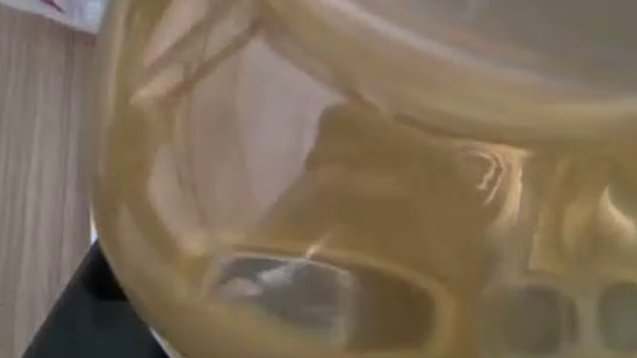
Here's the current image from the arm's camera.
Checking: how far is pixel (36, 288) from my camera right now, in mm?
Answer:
260 mm
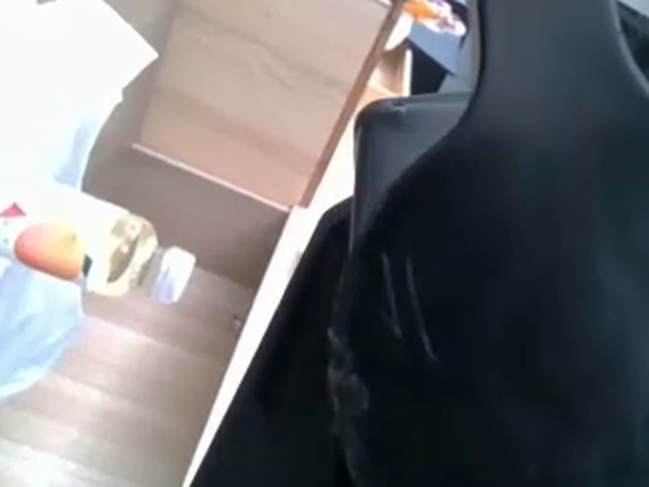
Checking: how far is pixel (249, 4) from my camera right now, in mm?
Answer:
830 mm
